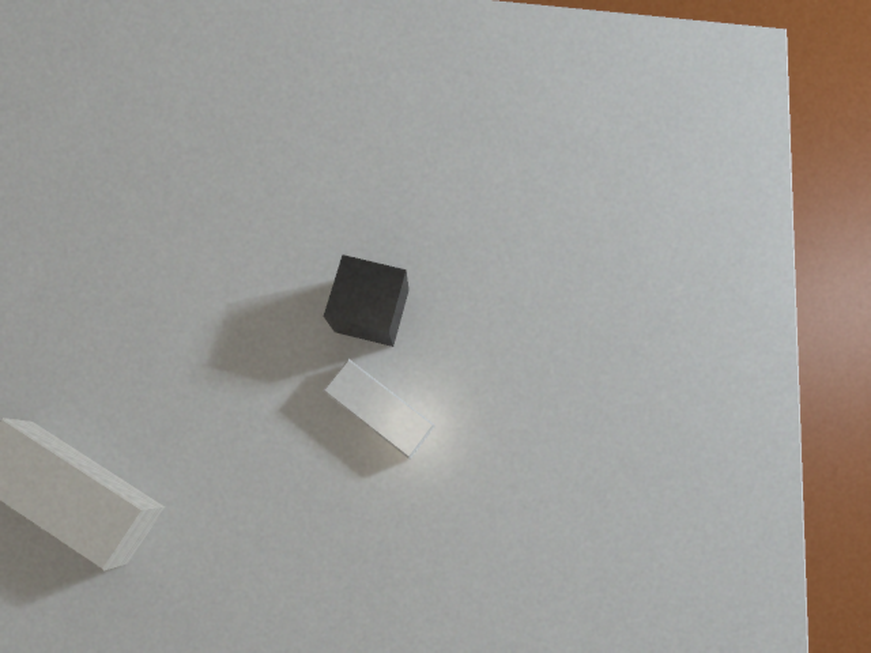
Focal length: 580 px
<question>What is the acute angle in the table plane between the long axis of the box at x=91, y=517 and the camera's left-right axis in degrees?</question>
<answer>30 deg.</answer>
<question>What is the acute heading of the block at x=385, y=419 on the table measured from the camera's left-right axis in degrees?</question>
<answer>37 deg.</answer>
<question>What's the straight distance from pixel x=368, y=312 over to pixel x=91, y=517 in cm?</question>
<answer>16.8 centimeters.</answer>
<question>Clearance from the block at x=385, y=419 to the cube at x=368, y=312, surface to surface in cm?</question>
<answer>1.5 centimeters.</answer>
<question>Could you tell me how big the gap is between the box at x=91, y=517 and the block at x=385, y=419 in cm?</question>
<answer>10.3 centimeters.</answer>
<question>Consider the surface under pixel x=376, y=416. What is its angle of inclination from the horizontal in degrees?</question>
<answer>0 deg.</answer>
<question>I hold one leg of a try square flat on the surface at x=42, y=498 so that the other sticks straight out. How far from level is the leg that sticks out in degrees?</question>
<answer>90 deg.</answer>
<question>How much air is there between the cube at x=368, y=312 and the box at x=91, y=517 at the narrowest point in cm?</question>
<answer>12.9 centimeters.</answer>
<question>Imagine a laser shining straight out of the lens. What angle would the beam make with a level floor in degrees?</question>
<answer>76 deg.</answer>
